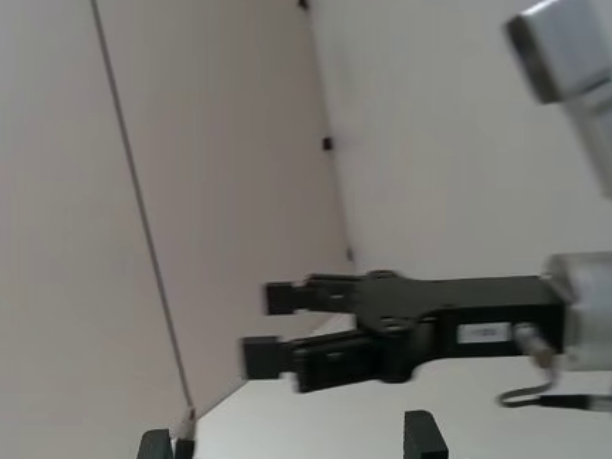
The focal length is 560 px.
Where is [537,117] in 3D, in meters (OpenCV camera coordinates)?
(0.291, -0.141, 0.732)

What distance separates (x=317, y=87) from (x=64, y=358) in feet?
1.810

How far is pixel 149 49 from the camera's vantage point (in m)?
0.555

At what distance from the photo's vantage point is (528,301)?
0.865ft

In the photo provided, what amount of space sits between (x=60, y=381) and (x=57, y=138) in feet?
0.666

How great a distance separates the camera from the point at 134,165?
0.530 meters

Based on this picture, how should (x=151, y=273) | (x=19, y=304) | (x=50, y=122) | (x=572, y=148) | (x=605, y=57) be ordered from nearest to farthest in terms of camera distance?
(x=605, y=57) → (x=19, y=304) → (x=50, y=122) → (x=151, y=273) → (x=572, y=148)

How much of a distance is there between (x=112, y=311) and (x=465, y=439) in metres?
0.330

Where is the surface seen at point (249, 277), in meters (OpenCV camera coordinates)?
(-0.069, 0.059, 0.674)

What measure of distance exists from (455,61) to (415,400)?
44.8 cm

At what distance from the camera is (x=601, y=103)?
24.5 cm

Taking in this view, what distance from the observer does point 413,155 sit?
0.817m

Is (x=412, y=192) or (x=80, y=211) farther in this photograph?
(x=412, y=192)

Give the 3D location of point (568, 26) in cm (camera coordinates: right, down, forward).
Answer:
(10.7, -8.3, 23.9)

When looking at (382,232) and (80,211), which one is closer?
(80,211)

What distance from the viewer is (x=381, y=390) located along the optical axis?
0.591 m

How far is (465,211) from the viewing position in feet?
2.635

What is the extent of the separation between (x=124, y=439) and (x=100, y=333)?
0.104m

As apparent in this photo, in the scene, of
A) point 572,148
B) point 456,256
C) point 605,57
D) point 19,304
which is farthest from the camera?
point 456,256

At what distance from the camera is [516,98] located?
0.738m

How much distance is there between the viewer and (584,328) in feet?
0.842

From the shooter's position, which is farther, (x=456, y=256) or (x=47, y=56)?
(x=456, y=256)

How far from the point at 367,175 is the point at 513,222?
0.713ft
